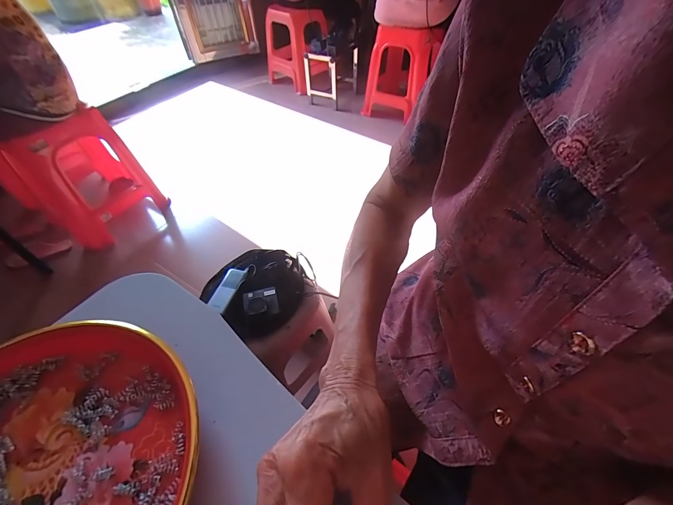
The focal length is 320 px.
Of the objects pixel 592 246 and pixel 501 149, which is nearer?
pixel 592 246

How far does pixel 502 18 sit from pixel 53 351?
407 mm

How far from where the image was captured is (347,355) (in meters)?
0.235

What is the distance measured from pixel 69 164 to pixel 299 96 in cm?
148.2

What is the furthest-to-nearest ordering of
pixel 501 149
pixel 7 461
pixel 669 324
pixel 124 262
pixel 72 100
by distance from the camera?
pixel 124 262, pixel 72 100, pixel 7 461, pixel 501 149, pixel 669 324

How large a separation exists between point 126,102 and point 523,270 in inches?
108.92

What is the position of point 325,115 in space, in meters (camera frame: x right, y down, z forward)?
(-0.080, -0.952, 2.186)

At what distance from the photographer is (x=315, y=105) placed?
2.239 m

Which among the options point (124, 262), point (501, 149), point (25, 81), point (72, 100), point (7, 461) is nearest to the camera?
point (501, 149)

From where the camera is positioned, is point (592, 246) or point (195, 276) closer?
point (592, 246)

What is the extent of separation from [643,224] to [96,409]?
35.8cm

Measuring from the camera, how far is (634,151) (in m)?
0.132

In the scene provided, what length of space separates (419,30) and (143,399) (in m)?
1.899

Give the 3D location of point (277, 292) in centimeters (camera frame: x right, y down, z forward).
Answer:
(-14.1, 9.5, 74.8)

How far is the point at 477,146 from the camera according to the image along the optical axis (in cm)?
22.7

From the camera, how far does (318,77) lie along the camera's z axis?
2.181 metres

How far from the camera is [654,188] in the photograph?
0.433 feet

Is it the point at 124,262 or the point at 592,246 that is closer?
the point at 592,246

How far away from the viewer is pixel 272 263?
77.7 centimetres

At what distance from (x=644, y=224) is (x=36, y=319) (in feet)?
6.141

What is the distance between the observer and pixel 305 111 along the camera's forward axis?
2.281 metres

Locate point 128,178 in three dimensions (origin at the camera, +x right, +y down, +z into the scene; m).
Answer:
(-1.176, -0.419, 1.786)

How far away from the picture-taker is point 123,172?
1742mm
